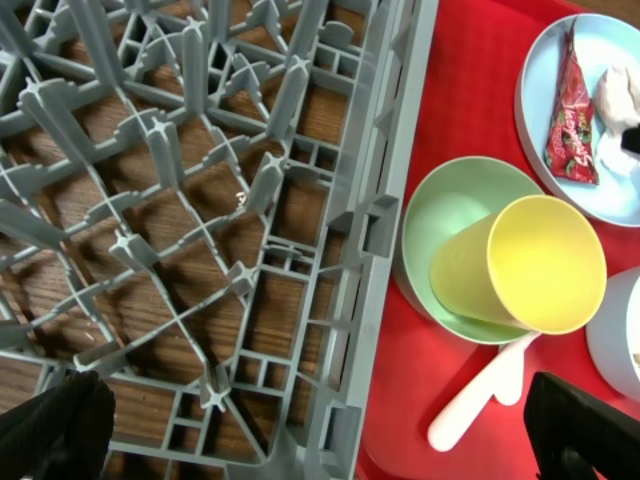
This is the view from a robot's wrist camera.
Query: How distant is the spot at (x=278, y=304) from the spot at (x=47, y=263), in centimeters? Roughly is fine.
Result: My estimate is 14 centimeters.
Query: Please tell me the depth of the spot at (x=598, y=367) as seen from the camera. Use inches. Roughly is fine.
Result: Around 13 inches.
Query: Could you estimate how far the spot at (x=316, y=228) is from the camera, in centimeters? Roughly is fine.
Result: I'd estimate 29 centimeters.
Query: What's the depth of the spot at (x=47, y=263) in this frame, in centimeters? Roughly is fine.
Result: It's roughly 25 centimeters from the lens.
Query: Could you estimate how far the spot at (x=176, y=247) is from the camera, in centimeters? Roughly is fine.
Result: 25 centimeters.
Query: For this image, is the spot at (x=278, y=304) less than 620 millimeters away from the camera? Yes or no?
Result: yes
